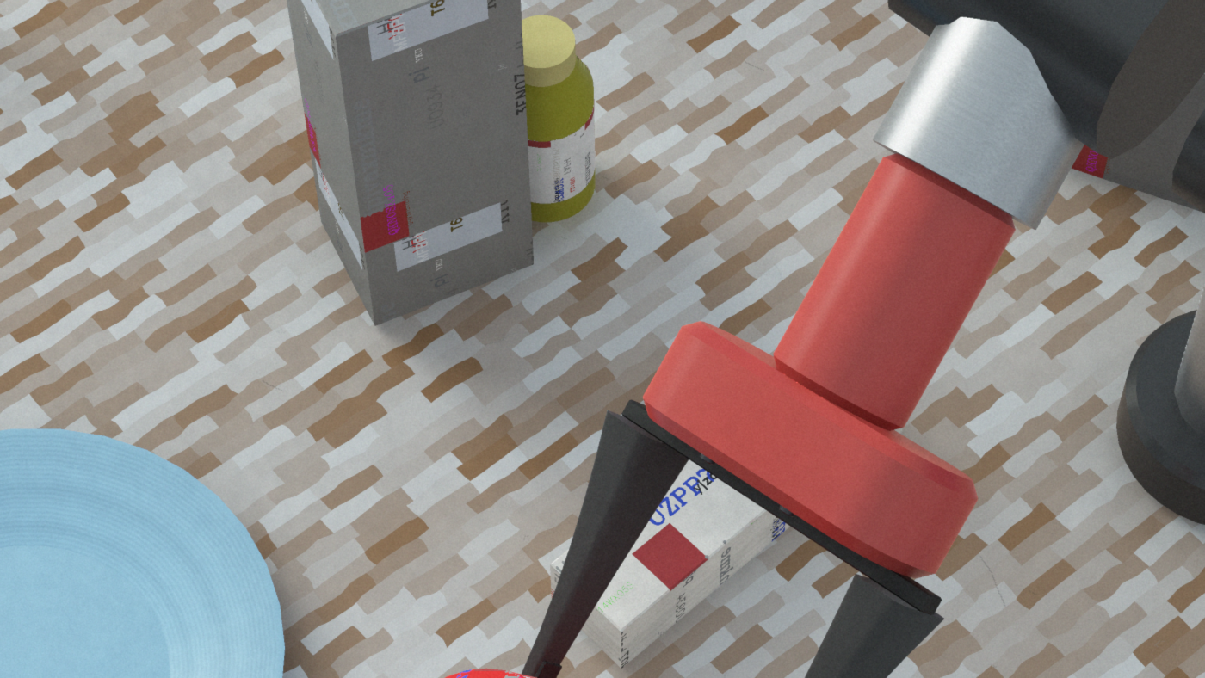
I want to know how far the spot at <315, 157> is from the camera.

approximately 1256 mm

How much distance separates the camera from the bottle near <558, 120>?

approximately 1248 mm

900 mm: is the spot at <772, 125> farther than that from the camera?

yep

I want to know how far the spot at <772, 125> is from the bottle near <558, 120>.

approximately 136 mm

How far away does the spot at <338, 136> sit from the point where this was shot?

approximately 1181 mm

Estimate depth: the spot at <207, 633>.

approximately 1180 mm

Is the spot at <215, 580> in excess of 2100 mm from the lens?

nope

